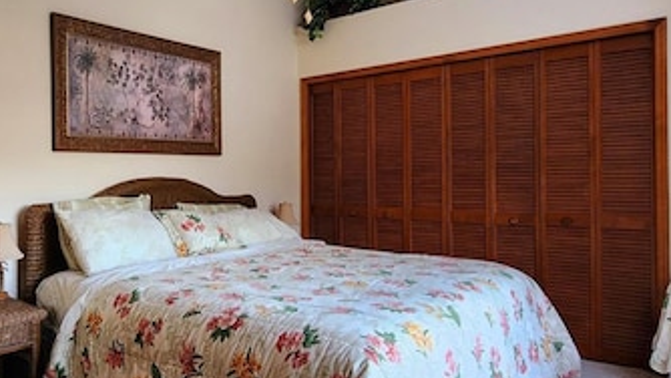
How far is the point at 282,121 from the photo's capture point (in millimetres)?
4716

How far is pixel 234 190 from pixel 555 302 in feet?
7.55

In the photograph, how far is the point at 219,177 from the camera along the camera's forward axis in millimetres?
4072

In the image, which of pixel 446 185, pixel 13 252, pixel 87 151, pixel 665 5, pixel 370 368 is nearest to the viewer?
pixel 370 368

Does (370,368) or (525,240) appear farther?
(525,240)

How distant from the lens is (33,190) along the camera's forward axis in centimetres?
276

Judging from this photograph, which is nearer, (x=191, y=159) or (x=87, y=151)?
(x=87, y=151)

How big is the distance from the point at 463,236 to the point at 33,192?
9.72 ft

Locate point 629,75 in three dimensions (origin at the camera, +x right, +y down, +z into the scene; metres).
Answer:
(1.71, -0.69, 3.78)

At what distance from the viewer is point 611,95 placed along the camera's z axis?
383 centimetres

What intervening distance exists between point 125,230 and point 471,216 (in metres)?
2.49

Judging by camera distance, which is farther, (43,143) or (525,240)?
(525,240)

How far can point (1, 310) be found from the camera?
7.49 ft

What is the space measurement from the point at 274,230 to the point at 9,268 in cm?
170

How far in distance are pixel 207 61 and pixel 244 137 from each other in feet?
2.26

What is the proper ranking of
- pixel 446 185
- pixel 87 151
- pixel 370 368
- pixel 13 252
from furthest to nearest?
pixel 446 185, pixel 87 151, pixel 13 252, pixel 370 368

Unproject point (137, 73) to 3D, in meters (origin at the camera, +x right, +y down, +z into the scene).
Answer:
(-1.28, -0.75, 3.37)

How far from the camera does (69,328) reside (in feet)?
7.56

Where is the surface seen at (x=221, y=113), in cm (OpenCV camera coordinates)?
(-87, -57, 408)

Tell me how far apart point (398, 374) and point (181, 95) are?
2641 mm

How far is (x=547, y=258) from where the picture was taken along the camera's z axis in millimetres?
4034

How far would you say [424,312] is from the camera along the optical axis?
6.70 ft

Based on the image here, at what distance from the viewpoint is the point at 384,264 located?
118 inches
